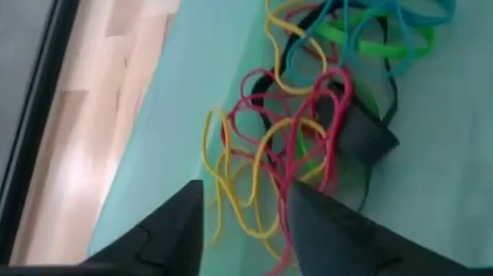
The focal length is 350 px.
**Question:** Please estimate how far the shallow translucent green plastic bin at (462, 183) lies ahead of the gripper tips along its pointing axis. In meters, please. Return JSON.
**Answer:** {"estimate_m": 0.057}

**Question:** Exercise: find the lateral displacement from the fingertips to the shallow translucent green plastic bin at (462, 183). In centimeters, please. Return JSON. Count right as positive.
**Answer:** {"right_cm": 11.3}

